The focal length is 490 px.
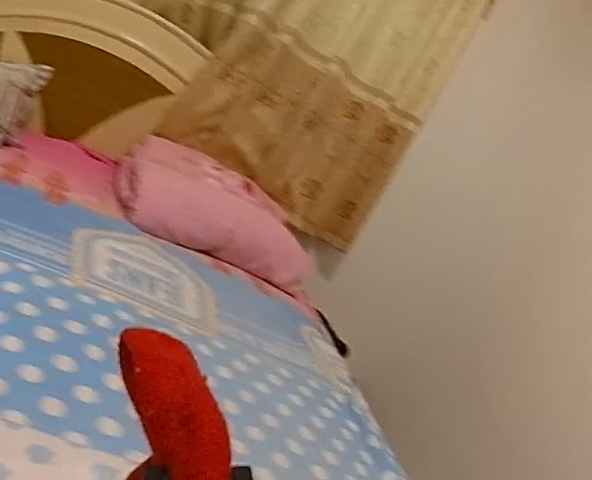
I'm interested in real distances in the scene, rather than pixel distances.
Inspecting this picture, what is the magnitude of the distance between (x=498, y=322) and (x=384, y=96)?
0.928 meters

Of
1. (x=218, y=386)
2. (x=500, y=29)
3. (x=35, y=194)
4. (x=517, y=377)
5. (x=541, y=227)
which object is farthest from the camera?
(x=500, y=29)

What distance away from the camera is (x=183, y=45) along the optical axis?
61.22 inches

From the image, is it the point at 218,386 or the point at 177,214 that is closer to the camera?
the point at 218,386

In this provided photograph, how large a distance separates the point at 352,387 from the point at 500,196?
1314 millimetres

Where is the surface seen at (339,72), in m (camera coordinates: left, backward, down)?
(-0.176, -1.726, -0.617)

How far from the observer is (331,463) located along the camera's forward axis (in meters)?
0.677

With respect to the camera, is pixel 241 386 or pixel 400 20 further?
pixel 400 20

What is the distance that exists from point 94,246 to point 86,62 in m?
0.904

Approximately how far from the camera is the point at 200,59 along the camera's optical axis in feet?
5.199

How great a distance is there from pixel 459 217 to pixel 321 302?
72.7 cm

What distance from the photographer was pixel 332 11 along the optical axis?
5.413 ft

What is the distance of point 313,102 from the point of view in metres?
1.728

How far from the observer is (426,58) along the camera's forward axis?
5.956 feet

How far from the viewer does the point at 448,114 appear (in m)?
1.961

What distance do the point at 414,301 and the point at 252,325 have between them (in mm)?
1328

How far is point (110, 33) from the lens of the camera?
146.6 centimetres

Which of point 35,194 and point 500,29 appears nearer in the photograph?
point 35,194

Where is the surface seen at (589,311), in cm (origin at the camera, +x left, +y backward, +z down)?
(-95.8, -137.5, 16.5)

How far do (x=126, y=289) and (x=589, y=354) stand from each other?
52.67 inches

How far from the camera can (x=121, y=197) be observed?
125.9 centimetres

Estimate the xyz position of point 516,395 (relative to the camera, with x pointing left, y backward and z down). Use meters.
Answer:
(-0.768, -1.489, 0.473)

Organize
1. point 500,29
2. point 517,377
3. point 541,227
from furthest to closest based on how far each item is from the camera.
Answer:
point 500,29 → point 541,227 → point 517,377
